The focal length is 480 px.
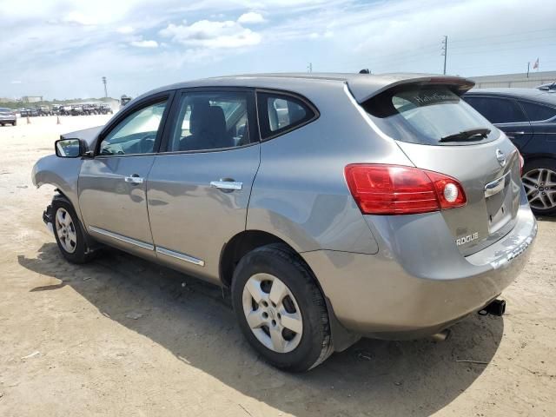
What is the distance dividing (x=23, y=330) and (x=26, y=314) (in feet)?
0.94

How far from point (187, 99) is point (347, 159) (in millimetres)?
1643

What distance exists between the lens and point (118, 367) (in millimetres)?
3164

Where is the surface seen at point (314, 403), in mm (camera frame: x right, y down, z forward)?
(207, 1119, 2730)

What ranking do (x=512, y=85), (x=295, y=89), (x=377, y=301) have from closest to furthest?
(x=377, y=301)
(x=295, y=89)
(x=512, y=85)

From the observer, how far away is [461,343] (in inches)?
129

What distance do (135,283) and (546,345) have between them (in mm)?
3450

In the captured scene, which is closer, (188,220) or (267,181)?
(267,181)

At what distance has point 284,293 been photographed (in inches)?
112

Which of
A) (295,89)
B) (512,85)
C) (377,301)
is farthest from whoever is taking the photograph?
(512,85)

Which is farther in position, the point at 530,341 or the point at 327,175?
the point at 530,341

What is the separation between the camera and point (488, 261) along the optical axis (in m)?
2.59

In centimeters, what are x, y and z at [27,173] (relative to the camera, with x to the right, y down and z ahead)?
(-590, -83, 1120)

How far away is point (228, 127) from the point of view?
331cm

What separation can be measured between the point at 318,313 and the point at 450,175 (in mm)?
1034

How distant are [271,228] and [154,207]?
124 centimetres

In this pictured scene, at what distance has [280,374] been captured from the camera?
3.01m

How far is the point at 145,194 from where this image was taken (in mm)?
3697

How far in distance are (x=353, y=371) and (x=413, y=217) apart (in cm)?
121

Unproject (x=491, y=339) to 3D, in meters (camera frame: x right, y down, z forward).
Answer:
(1.49, 0.91, 3.32)

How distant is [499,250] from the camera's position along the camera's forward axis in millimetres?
2725

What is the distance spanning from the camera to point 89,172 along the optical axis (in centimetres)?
438

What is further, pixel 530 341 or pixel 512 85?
pixel 512 85
